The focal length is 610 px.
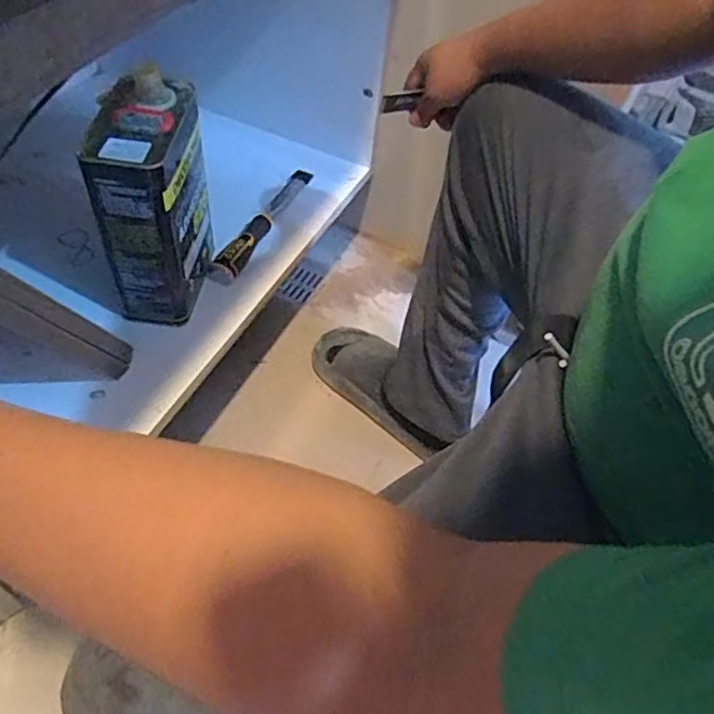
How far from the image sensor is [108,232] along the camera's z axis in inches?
27.07

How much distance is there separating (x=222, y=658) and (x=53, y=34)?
376mm

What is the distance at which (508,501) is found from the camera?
1.096 feet

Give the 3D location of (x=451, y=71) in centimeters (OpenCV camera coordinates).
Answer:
(9.5, -28.6, 61.3)

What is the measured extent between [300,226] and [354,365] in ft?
0.763

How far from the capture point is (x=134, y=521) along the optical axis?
8.67 inches

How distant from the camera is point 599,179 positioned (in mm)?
521

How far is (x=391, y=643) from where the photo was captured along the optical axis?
0.644ft

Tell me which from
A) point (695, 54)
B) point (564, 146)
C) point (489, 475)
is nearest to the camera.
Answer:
point (489, 475)

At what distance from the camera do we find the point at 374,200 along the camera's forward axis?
3.844 ft

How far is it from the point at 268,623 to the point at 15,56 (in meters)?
0.354

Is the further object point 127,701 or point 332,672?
point 127,701

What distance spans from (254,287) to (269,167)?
334 millimetres

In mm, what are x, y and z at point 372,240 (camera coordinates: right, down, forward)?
(31, -229, 1202)

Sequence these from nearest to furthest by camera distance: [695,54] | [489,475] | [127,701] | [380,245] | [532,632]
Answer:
[532,632] → [127,701] → [489,475] → [695,54] → [380,245]

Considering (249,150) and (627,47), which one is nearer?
(627,47)

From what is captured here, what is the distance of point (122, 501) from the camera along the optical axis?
22.4 cm

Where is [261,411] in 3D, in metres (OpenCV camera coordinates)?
(-0.147, 0.084, 0.941)

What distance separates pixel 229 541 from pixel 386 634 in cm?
6.3

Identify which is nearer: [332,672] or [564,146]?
[332,672]

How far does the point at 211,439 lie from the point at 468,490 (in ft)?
2.051

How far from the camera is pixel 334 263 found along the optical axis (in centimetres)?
116.3

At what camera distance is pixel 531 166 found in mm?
547
